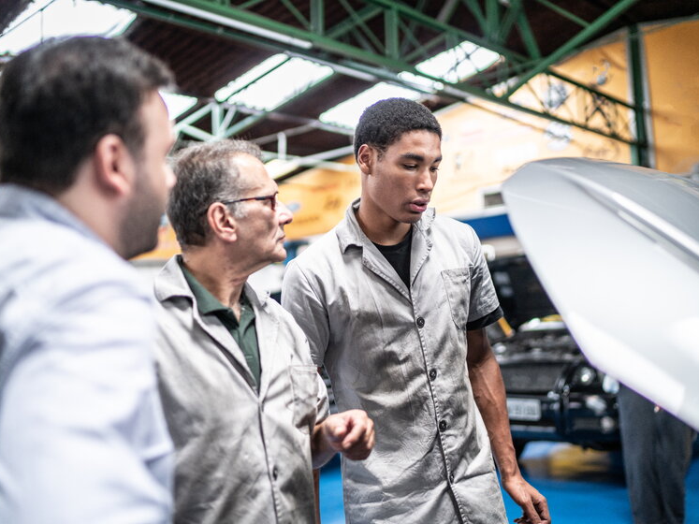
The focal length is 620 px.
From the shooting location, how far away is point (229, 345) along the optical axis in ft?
4.00

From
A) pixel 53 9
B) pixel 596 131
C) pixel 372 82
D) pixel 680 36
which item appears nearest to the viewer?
pixel 680 36

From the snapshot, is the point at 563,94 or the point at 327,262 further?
the point at 563,94

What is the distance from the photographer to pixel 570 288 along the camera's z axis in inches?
30.2

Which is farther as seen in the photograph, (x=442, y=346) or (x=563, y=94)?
(x=563, y=94)

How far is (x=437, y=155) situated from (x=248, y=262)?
2.28ft

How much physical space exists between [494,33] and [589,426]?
193 inches

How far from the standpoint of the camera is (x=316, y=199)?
15038 mm

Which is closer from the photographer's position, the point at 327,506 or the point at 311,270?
the point at 311,270

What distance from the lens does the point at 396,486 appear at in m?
1.58

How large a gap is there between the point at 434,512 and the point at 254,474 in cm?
61

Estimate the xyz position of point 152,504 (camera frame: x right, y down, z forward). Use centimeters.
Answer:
(-17, 22, 55)

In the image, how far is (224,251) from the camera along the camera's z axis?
137cm

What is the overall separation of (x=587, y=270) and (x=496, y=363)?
119 cm

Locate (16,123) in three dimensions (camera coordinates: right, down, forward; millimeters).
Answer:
(-366, -151, 678)

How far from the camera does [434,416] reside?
163cm

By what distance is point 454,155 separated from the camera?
40.7 feet

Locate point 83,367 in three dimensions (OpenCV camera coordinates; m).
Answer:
(-0.23, 0.09, 0.54)

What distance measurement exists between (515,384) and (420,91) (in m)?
4.21

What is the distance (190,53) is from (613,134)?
6.69 meters

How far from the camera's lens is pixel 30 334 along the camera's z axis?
552mm

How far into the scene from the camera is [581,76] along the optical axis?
33.6 ft

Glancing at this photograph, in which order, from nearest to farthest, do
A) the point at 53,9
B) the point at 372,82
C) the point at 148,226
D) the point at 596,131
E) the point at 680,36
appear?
the point at 148,226 → the point at 680,36 → the point at 53,9 → the point at 596,131 → the point at 372,82
